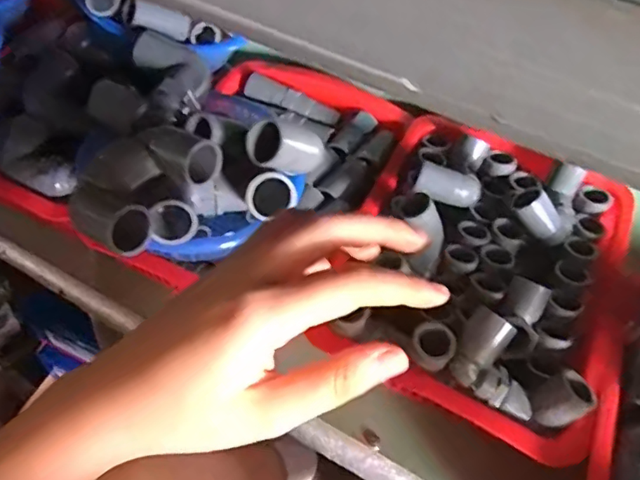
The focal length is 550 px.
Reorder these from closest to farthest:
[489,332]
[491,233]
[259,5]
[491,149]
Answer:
[259,5], [489,332], [491,233], [491,149]

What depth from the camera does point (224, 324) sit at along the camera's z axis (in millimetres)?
209

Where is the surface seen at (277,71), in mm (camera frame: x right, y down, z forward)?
(-43, -171, 552)

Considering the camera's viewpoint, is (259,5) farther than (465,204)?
No

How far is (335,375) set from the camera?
223 mm

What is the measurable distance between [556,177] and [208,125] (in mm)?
304

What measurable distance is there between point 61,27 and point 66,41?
0.106ft

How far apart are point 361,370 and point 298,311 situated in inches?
1.52

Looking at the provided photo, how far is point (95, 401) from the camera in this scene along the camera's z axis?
0.219 m

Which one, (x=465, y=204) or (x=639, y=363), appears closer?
(x=639, y=363)

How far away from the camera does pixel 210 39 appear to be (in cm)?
50.6

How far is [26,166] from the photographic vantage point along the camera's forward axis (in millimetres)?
450

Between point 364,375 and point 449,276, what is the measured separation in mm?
232

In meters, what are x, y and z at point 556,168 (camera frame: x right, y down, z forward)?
(0.206, -0.062, 0.488)

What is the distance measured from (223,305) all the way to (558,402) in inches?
10.13

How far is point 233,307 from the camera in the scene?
0.689 feet

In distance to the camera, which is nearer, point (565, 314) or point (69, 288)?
point (565, 314)

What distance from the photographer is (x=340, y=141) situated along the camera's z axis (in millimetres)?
519

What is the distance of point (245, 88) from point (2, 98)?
0.751 feet

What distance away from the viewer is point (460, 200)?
1.505 feet

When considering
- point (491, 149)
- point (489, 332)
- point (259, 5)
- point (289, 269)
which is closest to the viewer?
point (259, 5)

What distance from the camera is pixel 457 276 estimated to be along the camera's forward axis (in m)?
0.439

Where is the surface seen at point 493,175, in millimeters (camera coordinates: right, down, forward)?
(159, -60, 509)
